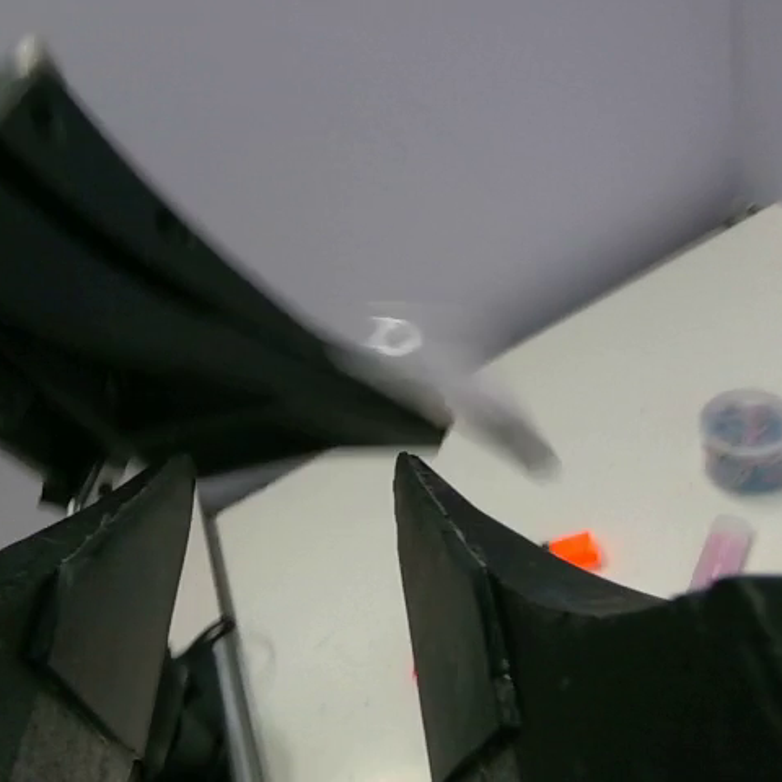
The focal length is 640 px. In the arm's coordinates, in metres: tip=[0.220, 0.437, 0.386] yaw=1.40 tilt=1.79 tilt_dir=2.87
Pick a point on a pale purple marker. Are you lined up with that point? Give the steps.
Pale purple marker: pixel (727, 546)
Spot straight below the gripper: below the image
Offset right in the image ≈ 0.162 m
Offset up in the image ≈ 0.183 m
Image right, in the arm's axes = (cos(yaw), sin(yaw)) = (cos(1.40), sin(1.40)) = (0.170, 0.985)
Image up, in the arm's axes = (-sin(yaw), cos(yaw)) = (-0.985, 0.170)
Move = offset right × image right + offset up × image up = 0.162 × (0.170, 0.985) + 0.183 × (-0.985, 0.170) = (-0.153, 0.191) m
New position = tip + move = (0.220, 0.437) + (-0.153, 0.191) = (0.067, 0.628) m
Distance to move = √((-0.153)² + 0.191²) = 0.245 m
Lined up (within 0.02 m)? 0.245 ≥ 0.02, so no
